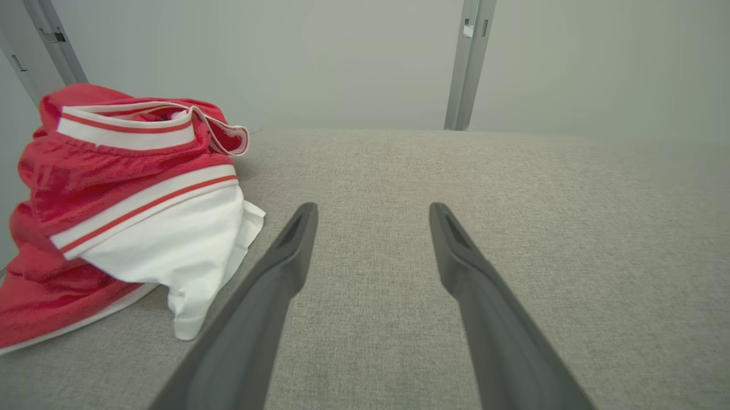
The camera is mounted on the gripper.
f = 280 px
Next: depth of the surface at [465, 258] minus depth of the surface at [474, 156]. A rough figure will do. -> -283 millimetres
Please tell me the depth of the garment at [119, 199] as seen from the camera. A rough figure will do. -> 174 millimetres
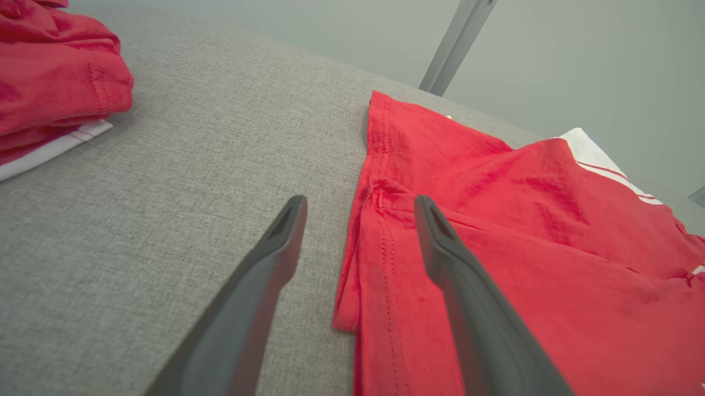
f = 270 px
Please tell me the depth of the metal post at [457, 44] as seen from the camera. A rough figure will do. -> 621 millimetres
